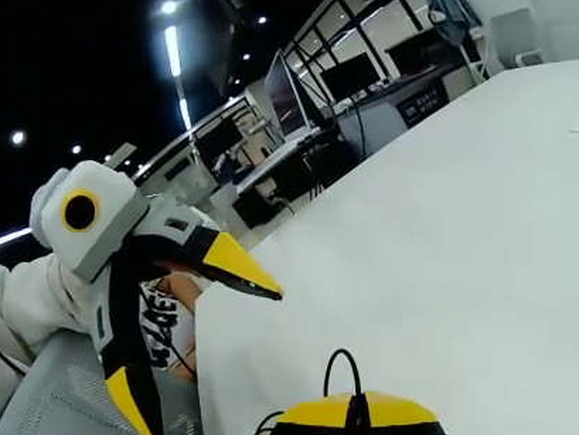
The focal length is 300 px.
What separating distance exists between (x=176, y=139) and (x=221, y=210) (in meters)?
2.053

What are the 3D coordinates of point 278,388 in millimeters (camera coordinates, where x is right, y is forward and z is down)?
(-15, 232, 148)

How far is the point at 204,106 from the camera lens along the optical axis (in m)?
5.155

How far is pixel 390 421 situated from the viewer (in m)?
0.070

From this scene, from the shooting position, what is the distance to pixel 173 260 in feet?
0.628

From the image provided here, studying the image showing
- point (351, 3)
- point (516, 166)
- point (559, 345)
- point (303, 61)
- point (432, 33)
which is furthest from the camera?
point (303, 61)

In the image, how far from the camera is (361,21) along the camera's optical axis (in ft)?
11.498

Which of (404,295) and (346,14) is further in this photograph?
(346,14)

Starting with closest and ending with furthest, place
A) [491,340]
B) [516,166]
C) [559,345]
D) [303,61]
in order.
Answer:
[559,345] < [491,340] < [516,166] < [303,61]

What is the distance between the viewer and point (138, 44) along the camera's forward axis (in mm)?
2663

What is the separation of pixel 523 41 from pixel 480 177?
207.0 centimetres

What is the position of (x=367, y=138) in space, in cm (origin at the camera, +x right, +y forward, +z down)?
(59.8, 228.0, -64.3)

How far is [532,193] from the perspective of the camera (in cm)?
22.4

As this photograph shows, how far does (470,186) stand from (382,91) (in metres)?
2.231

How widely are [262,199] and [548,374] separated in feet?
13.214

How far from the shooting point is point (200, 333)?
0.436 meters

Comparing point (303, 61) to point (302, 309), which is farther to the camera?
point (303, 61)

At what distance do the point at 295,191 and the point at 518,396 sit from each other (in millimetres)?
3742

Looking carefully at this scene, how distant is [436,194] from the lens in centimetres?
34.4

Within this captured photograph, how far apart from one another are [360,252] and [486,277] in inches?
6.57

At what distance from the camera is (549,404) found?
0.278ft

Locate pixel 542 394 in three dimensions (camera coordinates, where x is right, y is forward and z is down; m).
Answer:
(0.127, 0.092, 0.090)
